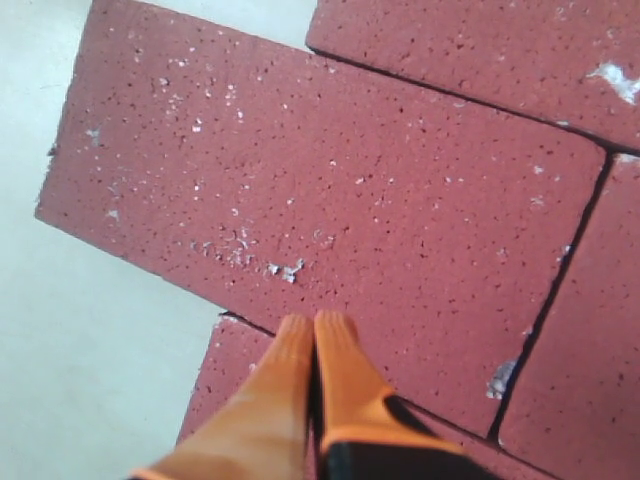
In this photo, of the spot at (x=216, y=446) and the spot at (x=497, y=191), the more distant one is the spot at (x=497, y=191).
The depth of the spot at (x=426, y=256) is 19.6 centimetres.
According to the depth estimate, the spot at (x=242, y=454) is 6.3 centimetres from the camera.
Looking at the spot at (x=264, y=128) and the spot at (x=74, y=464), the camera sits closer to the spot at (x=264, y=128).
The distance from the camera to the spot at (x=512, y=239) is 18.5 centimetres.
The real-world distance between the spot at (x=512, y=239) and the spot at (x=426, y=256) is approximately 3.2 centimetres.
